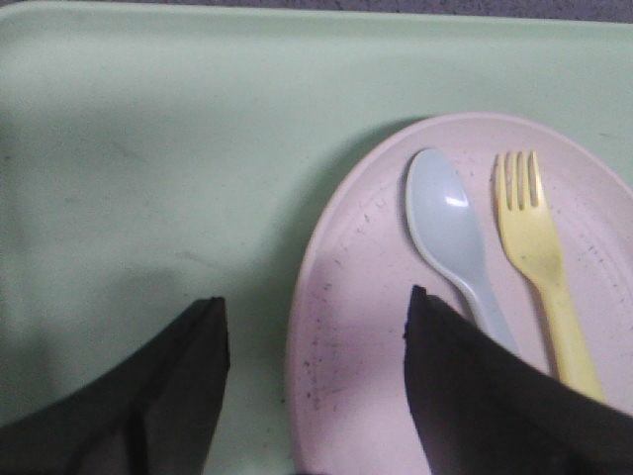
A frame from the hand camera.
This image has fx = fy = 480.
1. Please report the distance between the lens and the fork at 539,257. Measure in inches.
8.5 inches.
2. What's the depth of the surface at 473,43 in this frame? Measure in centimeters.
24.6 centimeters.
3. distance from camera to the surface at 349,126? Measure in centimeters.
20.0 centimeters.
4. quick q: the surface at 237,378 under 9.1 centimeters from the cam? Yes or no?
No.
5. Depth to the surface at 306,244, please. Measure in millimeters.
178 millimeters.
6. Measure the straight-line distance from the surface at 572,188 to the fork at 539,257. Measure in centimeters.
3.8 centimeters.
